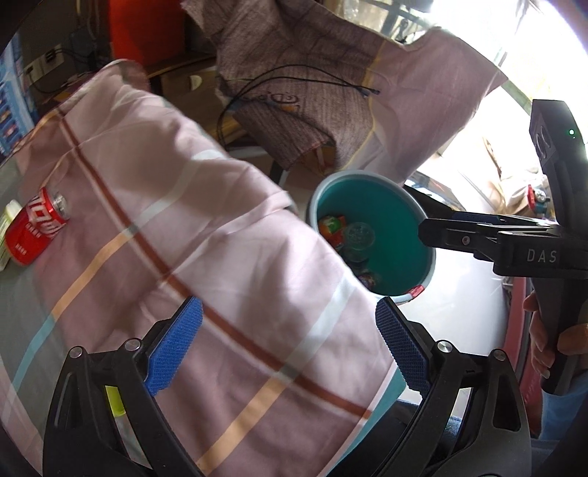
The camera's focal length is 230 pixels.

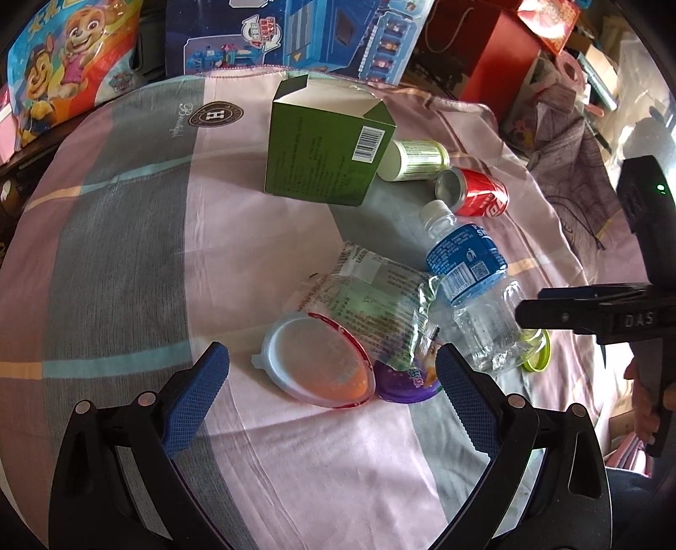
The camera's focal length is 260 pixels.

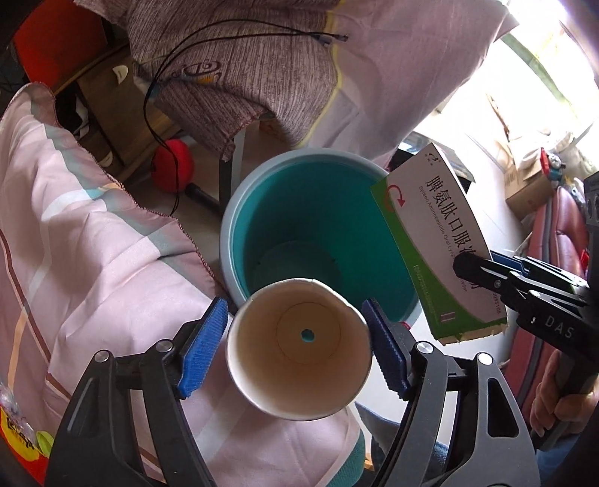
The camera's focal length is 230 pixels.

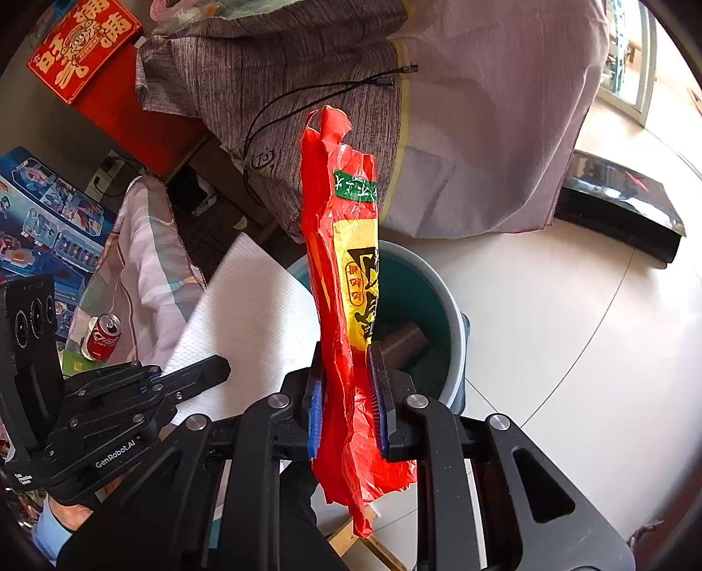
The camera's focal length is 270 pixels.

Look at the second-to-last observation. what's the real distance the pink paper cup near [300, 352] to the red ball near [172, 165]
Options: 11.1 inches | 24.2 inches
24.2 inches
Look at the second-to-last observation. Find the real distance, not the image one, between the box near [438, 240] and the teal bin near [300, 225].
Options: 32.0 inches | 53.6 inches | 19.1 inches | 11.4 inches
11.4 inches
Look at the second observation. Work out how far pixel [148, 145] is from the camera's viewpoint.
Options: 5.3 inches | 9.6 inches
9.6 inches
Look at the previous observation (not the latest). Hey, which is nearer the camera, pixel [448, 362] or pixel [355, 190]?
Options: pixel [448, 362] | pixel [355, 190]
pixel [448, 362]
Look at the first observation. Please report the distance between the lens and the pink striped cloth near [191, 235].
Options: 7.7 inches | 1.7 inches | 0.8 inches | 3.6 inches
7.7 inches
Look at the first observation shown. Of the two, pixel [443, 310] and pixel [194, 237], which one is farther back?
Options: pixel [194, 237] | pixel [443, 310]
pixel [443, 310]
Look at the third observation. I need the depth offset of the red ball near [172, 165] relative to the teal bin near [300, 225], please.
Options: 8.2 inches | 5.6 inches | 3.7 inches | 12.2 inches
5.6 inches
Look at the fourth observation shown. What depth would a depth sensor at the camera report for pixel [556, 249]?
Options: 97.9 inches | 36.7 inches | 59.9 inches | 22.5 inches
22.5 inches
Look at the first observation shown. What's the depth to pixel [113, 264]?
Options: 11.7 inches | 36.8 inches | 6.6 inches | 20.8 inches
6.6 inches
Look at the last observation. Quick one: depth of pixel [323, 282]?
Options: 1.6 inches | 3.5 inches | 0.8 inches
3.5 inches
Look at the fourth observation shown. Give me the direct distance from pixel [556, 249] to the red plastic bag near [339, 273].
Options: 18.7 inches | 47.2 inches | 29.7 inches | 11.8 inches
29.7 inches
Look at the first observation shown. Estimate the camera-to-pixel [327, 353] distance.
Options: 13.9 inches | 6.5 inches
6.5 inches
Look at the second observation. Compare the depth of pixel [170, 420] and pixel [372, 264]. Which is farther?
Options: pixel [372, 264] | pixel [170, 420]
pixel [372, 264]
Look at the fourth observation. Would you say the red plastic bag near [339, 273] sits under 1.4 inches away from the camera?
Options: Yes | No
No
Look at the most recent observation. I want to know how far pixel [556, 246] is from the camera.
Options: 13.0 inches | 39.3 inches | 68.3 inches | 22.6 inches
22.6 inches
